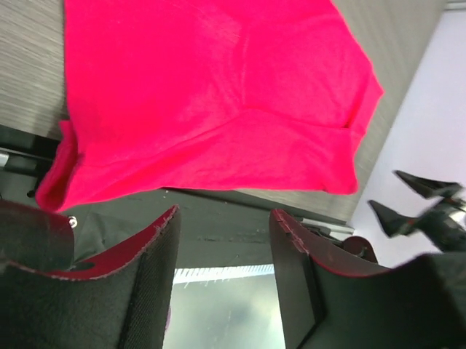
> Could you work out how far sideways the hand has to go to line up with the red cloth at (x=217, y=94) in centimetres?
1.4 cm left.
